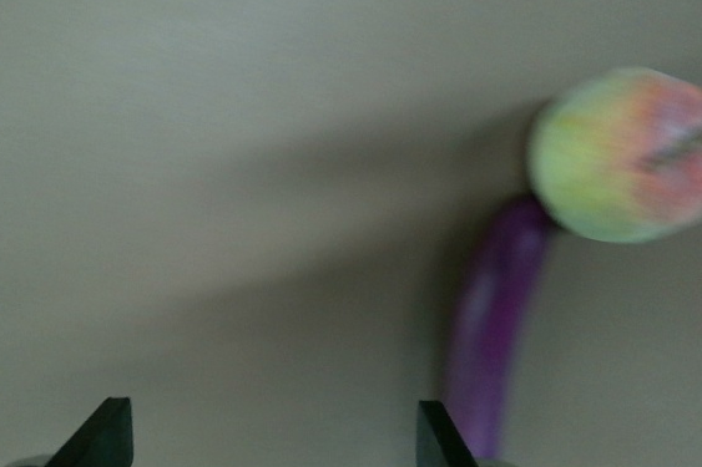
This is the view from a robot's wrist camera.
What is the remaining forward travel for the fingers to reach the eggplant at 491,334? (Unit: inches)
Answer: The forward distance from the fingertips along the gripper's axis to the eggplant at 491,334 is 3.8 inches.
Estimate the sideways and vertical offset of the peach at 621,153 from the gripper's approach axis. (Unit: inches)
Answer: The sideways and vertical offset from the gripper's axis to the peach at 621,153 is 5.8 inches to the right and 3.5 inches up.
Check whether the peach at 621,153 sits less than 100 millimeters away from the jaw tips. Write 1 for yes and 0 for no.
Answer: 0
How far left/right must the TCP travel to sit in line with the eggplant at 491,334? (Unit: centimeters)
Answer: Lining my fingers up with the eggplant at 491,334 takes a sideways move of 11.1 centimeters to the right.
